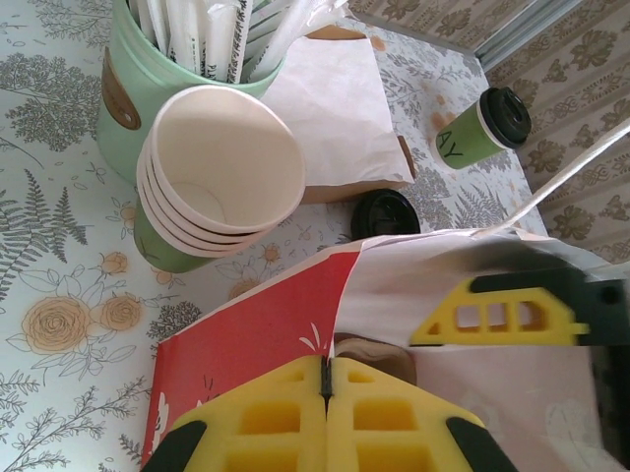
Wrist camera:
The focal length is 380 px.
> Taking the surface at (x=279, y=389) as the closer one, how much farther is the surface at (x=21, y=414)? Give it in cm. No need to be exact. Use a full sentence.
The depth of the surface at (x=21, y=414) minus the depth of the surface at (x=279, y=389) comes out to 17 cm.
> how much further is the surface at (x=494, y=97) than the surface at (x=452, y=294) from the cam
Give it in cm. No need to be exact. Answer in a sentence.
The front-to-back separation from the surface at (x=452, y=294) back to the surface at (x=494, y=97) is 34 cm.
> What is the distance between the surface at (x=346, y=236) and the surface at (x=494, y=97), measured point to point? Give it in cm. No need to be exact. Answer in a sentence.
From the surface at (x=346, y=236) to the surface at (x=494, y=97) it is 27 cm.
> Is it the surface at (x=220, y=232) or the surface at (x=346, y=236) that's farther from the camera? Answer in a sentence.
Of the surface at (x=220, y=232) and the surface at (x=346, y=236), the one sitting further away is the surface at (x=346, y=236).
> What's the distance from my viewpoint to the surface at (x=94, y=383)? Give it in cm. No need to be exact. Answer in a sentence.
The surface at (x=94, y=383) appears at a camera distance of 27 cm.
